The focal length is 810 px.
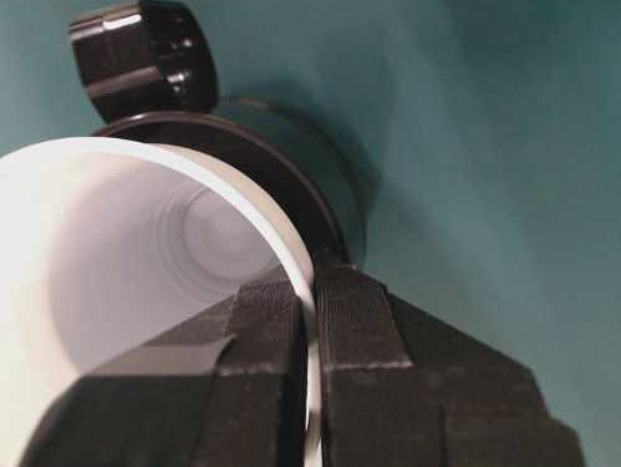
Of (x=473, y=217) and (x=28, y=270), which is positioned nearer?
(x=28, y=270)

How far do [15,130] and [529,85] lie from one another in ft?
0.483

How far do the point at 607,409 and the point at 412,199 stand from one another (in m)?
0.086

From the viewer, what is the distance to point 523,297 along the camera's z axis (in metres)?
0.232

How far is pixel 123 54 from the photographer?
16.1cm

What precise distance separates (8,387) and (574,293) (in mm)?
152

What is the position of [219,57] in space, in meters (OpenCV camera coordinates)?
(-0.025, -0.049, 0.228)

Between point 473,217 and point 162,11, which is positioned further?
point 473,217

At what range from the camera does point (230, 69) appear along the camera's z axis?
228mm

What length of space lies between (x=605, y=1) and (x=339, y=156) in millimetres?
81

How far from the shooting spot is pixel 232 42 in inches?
8.91

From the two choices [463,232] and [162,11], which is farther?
[463,232]

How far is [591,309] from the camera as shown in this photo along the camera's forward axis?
0.231 m

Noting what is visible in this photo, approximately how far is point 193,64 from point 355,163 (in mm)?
72

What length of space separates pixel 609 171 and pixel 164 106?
12.3 centimetres

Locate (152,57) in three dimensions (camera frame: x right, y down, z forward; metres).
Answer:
(-0.031, -0.034, 0.160)

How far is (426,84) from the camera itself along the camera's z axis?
22.2 centimetres

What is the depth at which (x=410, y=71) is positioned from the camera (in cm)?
22.2

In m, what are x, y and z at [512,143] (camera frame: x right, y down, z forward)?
(0.056, -0.025, 0.223)

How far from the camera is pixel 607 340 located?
0.762ft

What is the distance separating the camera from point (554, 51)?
8.52 inches
